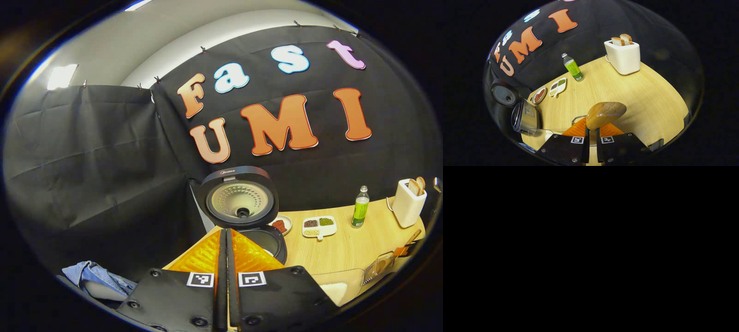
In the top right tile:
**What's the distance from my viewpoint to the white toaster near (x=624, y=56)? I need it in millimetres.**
Depth: 248 mm.

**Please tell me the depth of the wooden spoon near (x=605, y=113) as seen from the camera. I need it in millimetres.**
74 mm or so.

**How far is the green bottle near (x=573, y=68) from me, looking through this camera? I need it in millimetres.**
The depth is 373 mm.

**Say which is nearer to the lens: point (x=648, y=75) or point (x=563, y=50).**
That's point (x=648, y=75).

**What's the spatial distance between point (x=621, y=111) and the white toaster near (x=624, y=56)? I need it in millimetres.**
Just about 254 mm.

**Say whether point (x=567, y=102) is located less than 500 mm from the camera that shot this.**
yes

